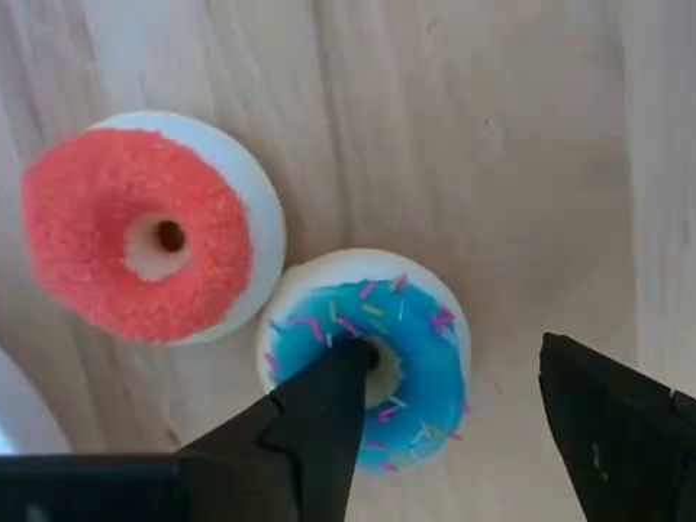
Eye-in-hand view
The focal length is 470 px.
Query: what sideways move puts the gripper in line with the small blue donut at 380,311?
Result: 15mm left
